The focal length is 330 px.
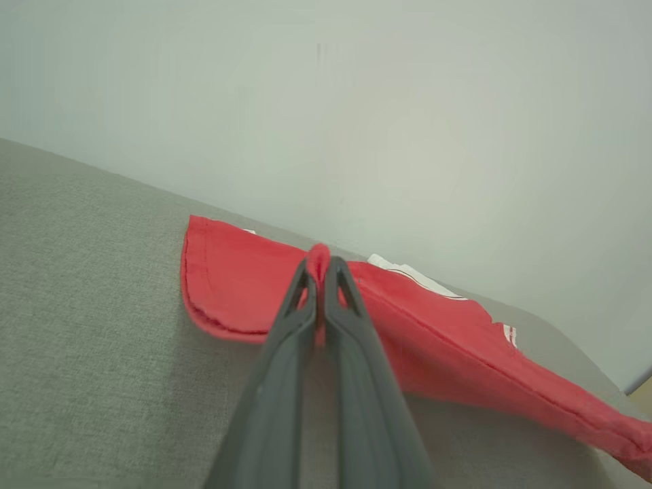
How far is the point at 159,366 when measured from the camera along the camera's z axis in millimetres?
207

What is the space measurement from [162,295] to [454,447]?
0.264 meters

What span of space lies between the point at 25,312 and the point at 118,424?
0.316 ft

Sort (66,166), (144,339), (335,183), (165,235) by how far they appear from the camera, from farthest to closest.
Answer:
1. (335,183)
2. (66,166)
3. (165,235)
4. (144,339)

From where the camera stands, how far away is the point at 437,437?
0.264 metres

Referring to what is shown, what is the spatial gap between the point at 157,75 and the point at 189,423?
1.702 ft

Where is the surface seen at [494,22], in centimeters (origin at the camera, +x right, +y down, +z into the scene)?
(27.4, -36.3, 55.6)

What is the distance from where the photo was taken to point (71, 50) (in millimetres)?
477

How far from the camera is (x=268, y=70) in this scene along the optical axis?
533 mm

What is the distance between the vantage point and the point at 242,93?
21.26 inches

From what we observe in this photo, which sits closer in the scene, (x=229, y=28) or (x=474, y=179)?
(x=229, y=28)

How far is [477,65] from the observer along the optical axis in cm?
58.1

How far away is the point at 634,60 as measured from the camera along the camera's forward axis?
0.620 metres

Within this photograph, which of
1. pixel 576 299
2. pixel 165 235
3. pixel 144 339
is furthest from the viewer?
pixel 576 299

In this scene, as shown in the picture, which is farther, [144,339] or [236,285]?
[236,285]

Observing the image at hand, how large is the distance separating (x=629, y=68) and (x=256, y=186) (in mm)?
729

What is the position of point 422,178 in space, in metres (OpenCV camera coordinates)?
(0.186, -0.126, 0.652)

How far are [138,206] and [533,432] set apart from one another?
468mm

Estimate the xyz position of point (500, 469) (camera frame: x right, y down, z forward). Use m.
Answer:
(0.142, 0.183, 0.261)

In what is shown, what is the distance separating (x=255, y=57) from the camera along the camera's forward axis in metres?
0.522

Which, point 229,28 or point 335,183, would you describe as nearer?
point 229,28

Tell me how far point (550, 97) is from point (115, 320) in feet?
2.489

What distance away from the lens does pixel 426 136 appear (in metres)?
0.618
